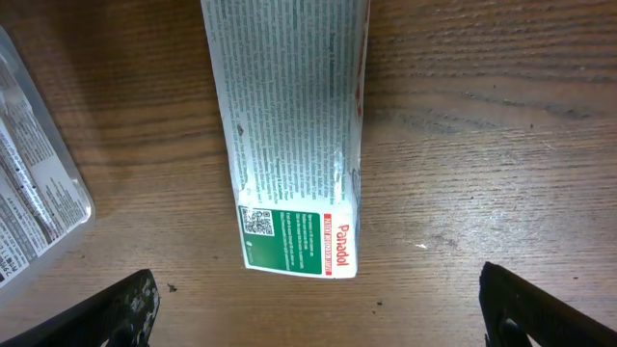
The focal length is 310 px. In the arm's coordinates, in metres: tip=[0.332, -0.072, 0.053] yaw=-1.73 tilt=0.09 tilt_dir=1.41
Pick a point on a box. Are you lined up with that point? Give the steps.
Box: pixel (289, 145)
Going straight down, the gripper lands at: (313, 226)
Error right in the picture ≈ -0.009 m
Error up in the picture ≈ 0.034 m
Picture right, in the arm's axes = (cos(yaw), sin(yaw)) = (cos(-1.73), sin(-1.73)) = (-0.159, -0.987)
Picture up, in the arm's axes = (-sin(yaw), cos(yaw)) = (0.987, -0.159)
Move = error right · picture right + error up · picture up = -0.009 · (-0.159, -0.987) + 0.034 · (0.987, -0.159) = (0.035, 0.003) m
Target = tip + move = (0.332, -0.072) + (0.035, 0.003) = (0.367, -0.069) m
Distance to move = √(0.035² + 0.003²) = 0.035 m
Lined up (within 0.02 m)? 0.035 ≥ 0.02, so no
